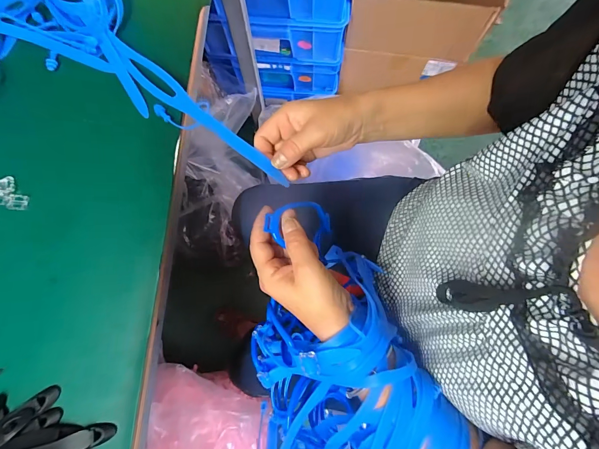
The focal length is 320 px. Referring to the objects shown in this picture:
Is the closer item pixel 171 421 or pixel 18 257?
pixel 18 257

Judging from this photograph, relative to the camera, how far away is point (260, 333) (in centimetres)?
38.1

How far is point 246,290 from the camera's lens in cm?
104.4

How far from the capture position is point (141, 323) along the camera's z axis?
319 mm

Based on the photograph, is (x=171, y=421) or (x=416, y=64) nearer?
(x=171, y=421)

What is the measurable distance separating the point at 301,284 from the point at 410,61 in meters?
0.944

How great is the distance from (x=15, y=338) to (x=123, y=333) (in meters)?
0.109

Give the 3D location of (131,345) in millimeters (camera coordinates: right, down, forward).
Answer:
(-167, 120, 313)

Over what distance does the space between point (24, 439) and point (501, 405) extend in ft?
1.308

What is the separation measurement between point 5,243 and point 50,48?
23.6 cm

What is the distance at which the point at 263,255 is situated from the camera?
0.962 ft

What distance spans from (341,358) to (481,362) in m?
0.107

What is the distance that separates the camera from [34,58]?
1.241 feet

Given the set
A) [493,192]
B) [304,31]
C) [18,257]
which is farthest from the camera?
[304,31]

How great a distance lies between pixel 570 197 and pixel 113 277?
39.1 centimetres

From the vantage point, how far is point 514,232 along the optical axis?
226mm

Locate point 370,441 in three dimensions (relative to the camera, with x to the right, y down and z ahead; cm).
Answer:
(6.1, 18.8, 27.2)

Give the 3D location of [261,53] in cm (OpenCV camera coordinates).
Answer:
(-10.6, -48.5, 89.2)

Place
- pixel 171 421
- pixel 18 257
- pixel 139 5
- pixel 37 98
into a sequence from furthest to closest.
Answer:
pixel 171 421 > pixel 139 5 > pixel 37 98 > pixel 18 257

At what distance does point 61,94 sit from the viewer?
0.372 meters

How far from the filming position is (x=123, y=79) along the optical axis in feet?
1.215

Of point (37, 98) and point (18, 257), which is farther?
point (37, 98)

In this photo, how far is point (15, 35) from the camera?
37.6 cm
